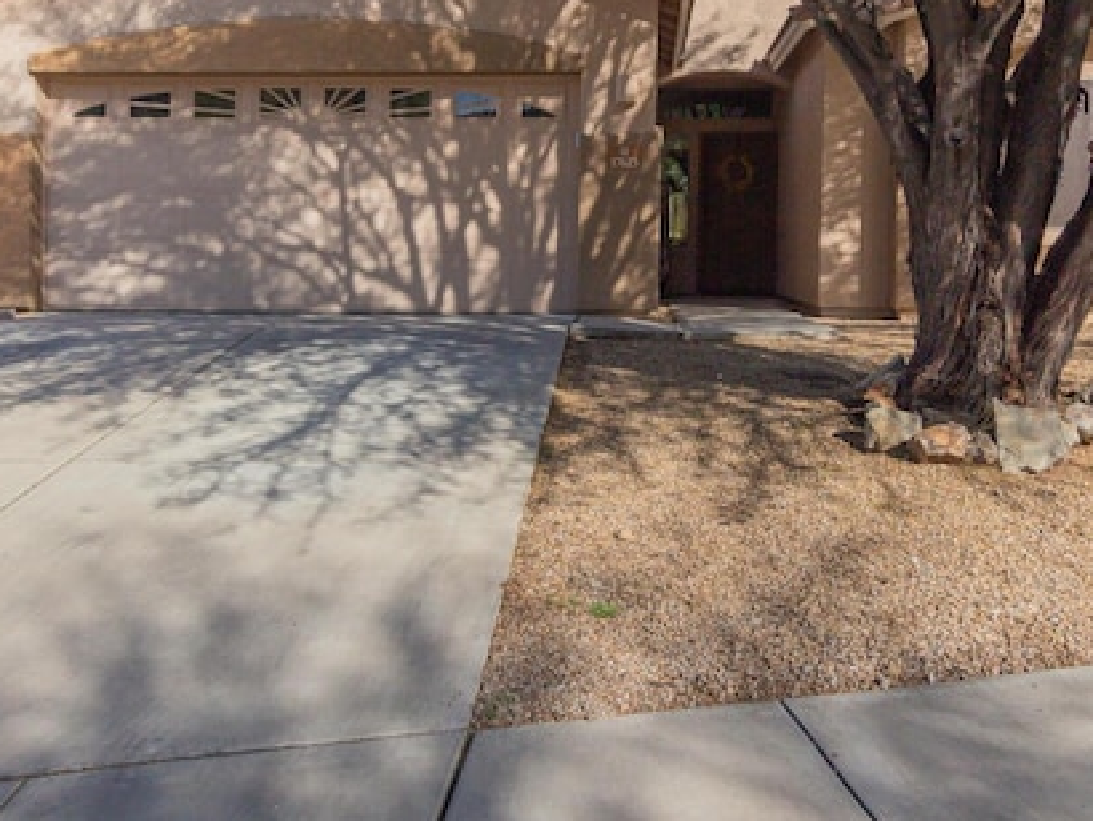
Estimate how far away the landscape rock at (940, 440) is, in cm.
577.3
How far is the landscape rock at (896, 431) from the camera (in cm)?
598.0
